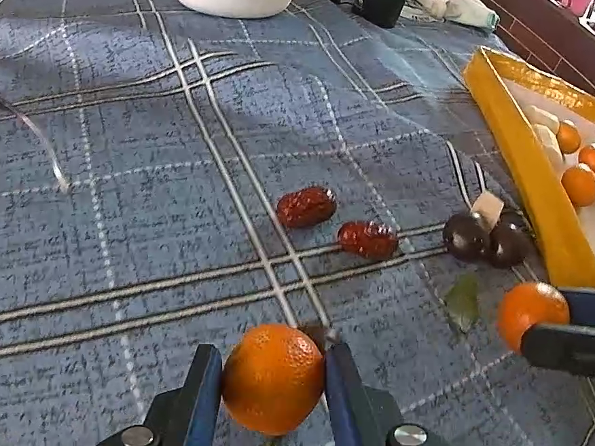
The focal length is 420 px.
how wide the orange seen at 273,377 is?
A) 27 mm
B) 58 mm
A

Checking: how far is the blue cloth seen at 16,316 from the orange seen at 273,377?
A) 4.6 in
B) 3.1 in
A

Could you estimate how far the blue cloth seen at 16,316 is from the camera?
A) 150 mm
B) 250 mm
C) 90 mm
A

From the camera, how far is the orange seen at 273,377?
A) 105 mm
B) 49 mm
A

